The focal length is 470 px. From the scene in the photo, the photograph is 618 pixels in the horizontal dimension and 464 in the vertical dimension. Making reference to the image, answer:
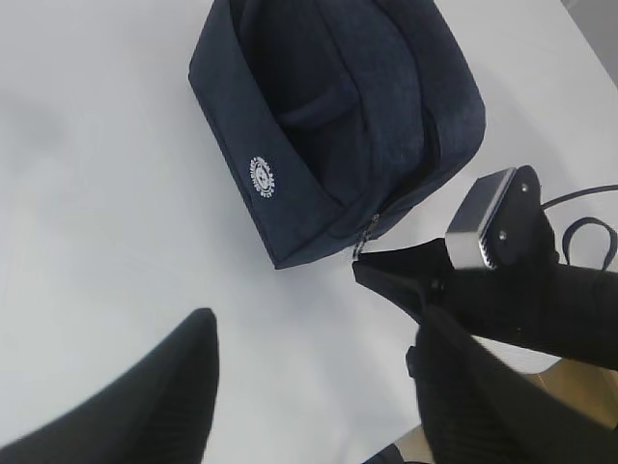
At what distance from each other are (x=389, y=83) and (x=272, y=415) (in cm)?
27.0

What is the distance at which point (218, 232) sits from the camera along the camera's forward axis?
0.417 m

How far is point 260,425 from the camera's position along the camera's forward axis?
377 millimetres

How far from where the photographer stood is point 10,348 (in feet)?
1.113

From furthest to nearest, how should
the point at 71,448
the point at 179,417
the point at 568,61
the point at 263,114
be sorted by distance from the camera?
the point at 568,61 > the point at 263,114 > the point at 179,417 > the point at 71,448

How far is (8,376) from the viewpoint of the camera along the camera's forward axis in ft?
1.093

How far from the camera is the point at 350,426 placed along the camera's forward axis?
40.1cm

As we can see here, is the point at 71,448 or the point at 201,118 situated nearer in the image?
the point at 71,448

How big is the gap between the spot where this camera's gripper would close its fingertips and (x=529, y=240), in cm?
17.4

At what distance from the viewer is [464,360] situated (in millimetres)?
91

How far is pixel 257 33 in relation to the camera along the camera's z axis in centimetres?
33.0

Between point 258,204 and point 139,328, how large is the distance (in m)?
0.135

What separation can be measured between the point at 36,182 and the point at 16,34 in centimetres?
14.1

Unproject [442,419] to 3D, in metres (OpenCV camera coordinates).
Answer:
(0.028, 0.042, 0.100)

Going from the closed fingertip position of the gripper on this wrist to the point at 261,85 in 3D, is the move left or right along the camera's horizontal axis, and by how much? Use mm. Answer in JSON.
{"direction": "left", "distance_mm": 37}

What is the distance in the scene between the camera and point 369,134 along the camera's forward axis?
28.3 cm

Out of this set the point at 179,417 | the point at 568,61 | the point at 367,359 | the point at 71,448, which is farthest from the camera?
the point at 568,61

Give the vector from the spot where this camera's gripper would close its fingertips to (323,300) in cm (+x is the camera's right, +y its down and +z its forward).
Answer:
(1.0, 4.4, 30.8)

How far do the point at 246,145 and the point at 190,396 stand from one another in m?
0.303

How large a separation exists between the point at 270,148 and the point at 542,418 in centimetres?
29.6

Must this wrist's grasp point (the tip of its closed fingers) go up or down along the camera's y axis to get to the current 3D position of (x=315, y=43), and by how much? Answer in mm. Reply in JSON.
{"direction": "up", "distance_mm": 138}

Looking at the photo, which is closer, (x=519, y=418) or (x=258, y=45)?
(x=519, y=418)

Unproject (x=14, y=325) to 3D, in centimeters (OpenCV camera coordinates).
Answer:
(-21.2, 7.8, 34.5)

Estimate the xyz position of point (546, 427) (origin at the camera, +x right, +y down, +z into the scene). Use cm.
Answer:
(3.5, 3.1, 7.0)

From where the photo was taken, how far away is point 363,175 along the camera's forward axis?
29.7 centimetres

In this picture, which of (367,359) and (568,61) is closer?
(367,359)

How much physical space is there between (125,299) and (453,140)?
27.1 cm
